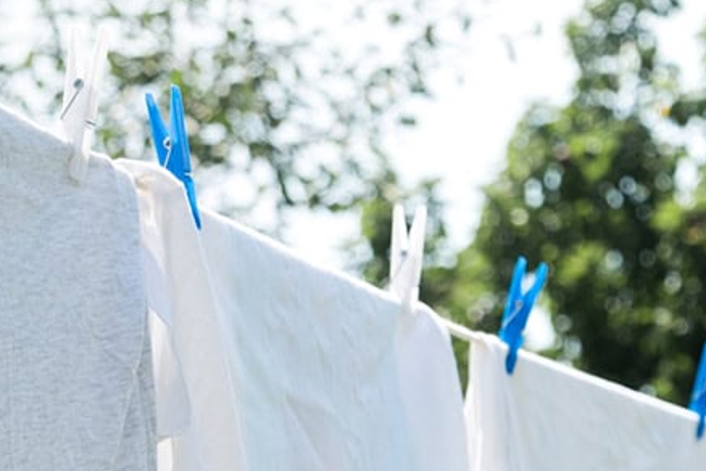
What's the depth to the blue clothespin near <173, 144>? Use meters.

roughly 1.611 meters

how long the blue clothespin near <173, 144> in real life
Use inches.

roughly 2.9 inches

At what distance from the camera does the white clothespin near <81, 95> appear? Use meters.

roughly 1.520 meters

